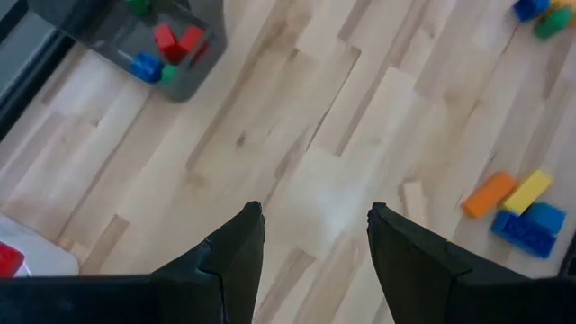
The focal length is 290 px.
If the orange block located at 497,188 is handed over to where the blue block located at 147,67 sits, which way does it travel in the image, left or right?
left
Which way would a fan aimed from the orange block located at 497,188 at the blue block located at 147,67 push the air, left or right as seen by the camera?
left
